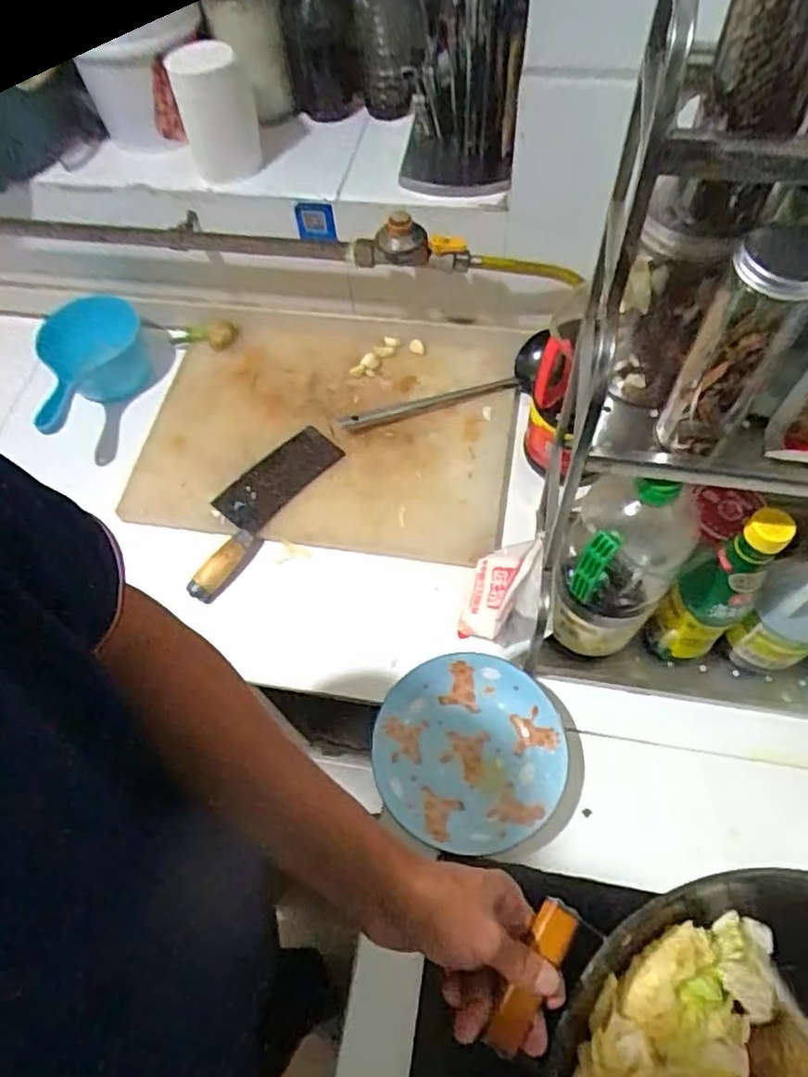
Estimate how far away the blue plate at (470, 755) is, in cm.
70.3
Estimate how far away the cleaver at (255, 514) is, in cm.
86.1
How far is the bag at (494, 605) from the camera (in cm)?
72.0
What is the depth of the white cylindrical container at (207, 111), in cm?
83.2
